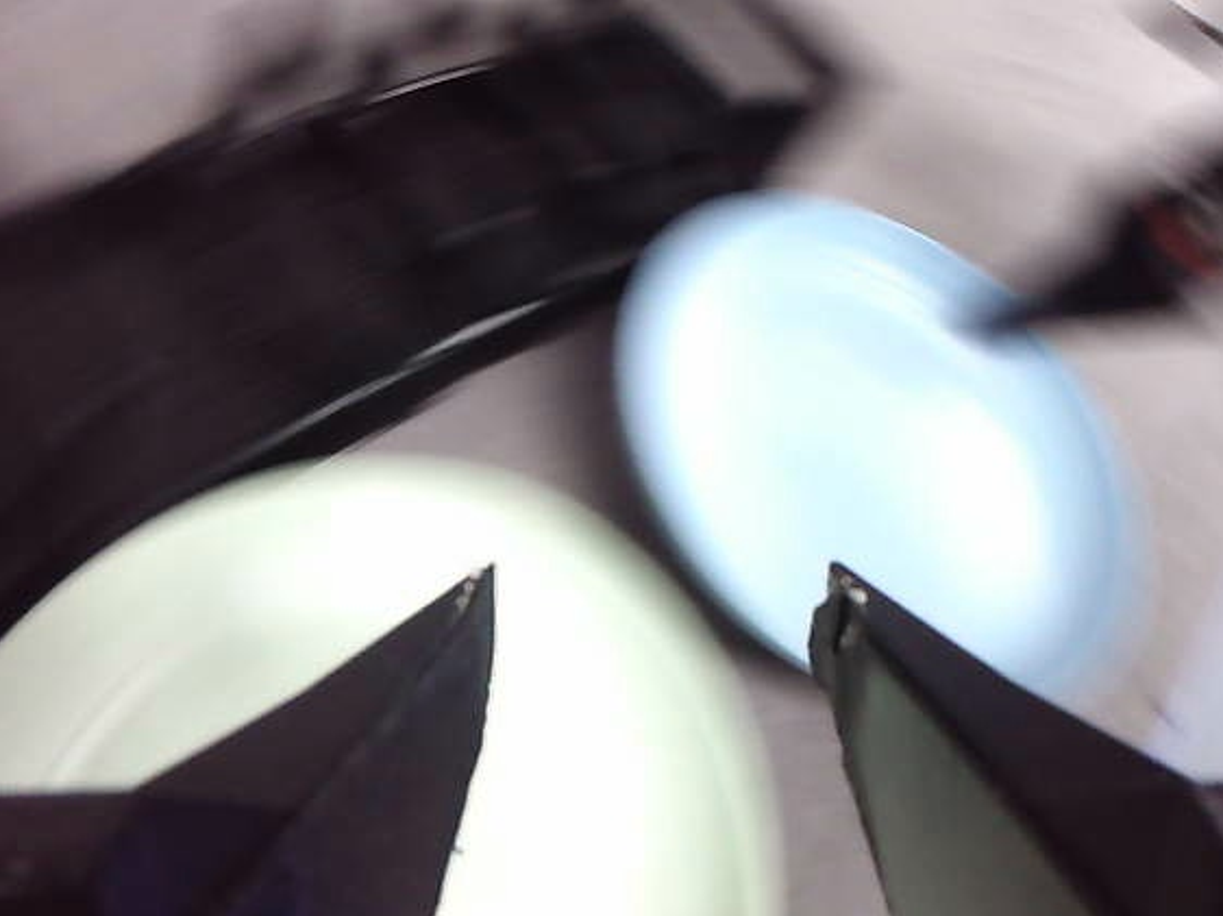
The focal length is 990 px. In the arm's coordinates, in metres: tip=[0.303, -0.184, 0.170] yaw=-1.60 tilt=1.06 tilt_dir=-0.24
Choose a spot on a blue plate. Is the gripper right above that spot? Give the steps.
Blue plate: pixel (873, 431)
Spot straight below the gripper: (440, 876)
Error right in the image ≈ 0.150 m
Error up in the image ≈ 0.173 m
Image right, in the arm's axes = (cos(yaw), sin(yaw)) = (cos(-1.60), sin(-1.60)) = (-0.029, -1.000)
Image up, in the arm's axes = (-sin(yaw), cos(yaw)) = (1.000, -0.029)
Move = error right × image right + error up × image up = 0.150 × (-0.029, -1.000) + 0.173 × (1.000, -0.029) = (0.169, -0.155) m
Target = tip + move = (0.303, -0.184) + (0.169, -0.155) = (0.472, -0.339) m
Distance to move = √(0.169² + (-0.155)²) = 0.229 m
Lined up (within 0.02 m)? 0.229 ≥ 0.02, so no
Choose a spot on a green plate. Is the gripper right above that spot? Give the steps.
Green plate: pixel (569, 714)
Spot straight below the gripper: (440, 876)
Error right in the image ≈ 0.032 m
Error up in the image ≈ 0.046 m
Image right, in the arm's axes = (cos(yaw), sin(yaw)) = (cos(-1.60), sin(-1.60)) = (-0.029, -1.000)
Image up, in the arm's axes = (-sin(yaw), cos(yaw)) = (1.000, -0.029)
Move = error right × image right + error up × image up = 0.032 × (-0.029, -1.000) + 0.046 × (1.000, -0.029) = (0.045, -0.033) m
Target = tip + move = (0.303, -0.184) + (0.045, -0.033) = (0.348, -0.217) m
Distance to move = √(0.045² + (-0.033)²) = 0.056 m
Lined up (within 0.02 m)? 0.056 ≥ 0.02, so no
